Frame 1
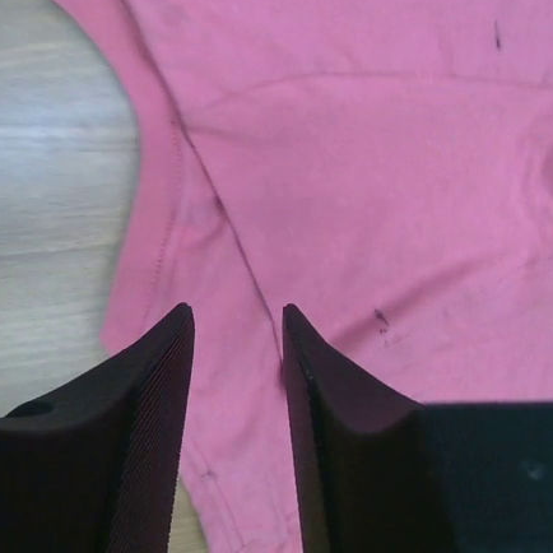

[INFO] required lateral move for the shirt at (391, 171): right
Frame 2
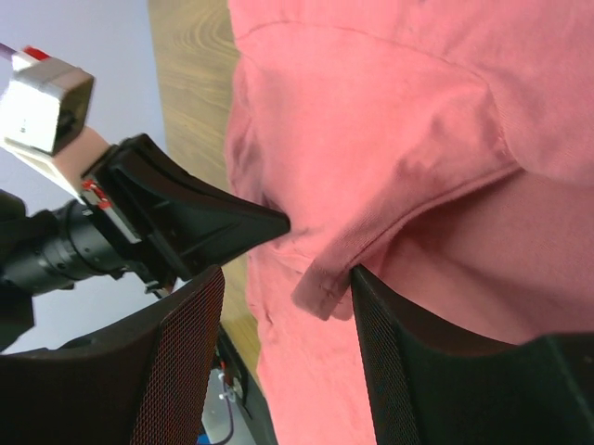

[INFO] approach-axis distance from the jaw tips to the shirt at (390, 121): 5.5 cm
